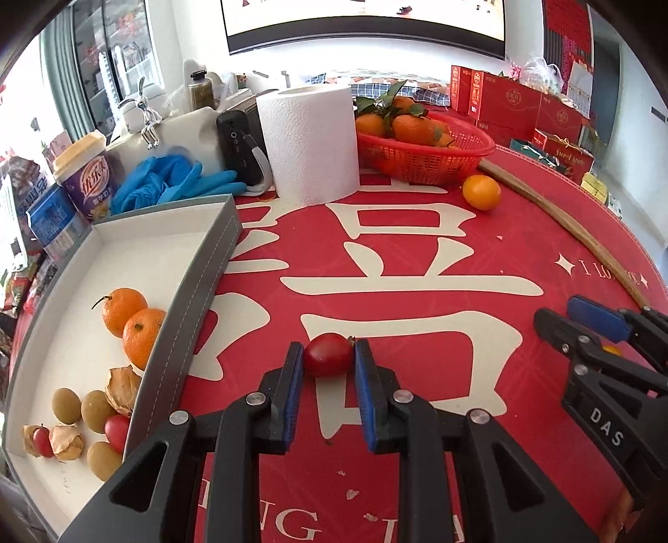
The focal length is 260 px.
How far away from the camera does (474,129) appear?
22.7 centimetres

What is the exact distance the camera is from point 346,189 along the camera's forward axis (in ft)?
0.715

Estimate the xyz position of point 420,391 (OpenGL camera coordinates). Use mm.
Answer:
(46, -52, -113)

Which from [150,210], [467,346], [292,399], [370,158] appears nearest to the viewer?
[292,399]

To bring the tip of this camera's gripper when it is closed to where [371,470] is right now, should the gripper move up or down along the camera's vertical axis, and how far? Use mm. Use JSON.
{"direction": "down", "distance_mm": 47}

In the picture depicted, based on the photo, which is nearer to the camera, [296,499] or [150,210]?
[296,499]

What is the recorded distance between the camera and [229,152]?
22.1 cm

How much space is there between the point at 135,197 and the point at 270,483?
0.281m

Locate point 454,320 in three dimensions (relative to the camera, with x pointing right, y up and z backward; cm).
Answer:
(7.3, -2.1, -13.5)

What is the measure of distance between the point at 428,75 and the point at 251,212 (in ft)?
5.990

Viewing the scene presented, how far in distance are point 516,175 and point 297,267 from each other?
320mm

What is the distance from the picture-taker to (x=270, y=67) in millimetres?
1243

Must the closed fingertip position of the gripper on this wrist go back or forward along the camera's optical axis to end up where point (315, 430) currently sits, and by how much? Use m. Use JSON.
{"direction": "back", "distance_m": 0.025}

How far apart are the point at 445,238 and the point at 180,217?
0.221m

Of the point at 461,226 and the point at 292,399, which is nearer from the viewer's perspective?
the point at 292,399

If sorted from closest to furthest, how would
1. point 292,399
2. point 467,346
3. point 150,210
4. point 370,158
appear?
1. point 292,399
2. point 467,346
3. point 150,210
4. point 370,158

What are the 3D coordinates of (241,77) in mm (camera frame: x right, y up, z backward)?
(-600, 1437, -1272)

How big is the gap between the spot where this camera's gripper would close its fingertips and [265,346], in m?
0.034

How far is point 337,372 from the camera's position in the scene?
0.115 meters

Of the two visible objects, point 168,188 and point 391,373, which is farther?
point 168,188

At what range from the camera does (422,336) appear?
132 mm

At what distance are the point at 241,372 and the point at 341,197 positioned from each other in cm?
16.7

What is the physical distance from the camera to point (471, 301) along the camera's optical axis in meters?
0.142

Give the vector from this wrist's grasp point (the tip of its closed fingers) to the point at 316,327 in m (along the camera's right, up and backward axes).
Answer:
(-0.006, 0.011, -0.011)

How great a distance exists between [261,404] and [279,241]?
0.137 metres

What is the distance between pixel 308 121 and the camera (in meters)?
0.161

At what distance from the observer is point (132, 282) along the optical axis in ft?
0.573
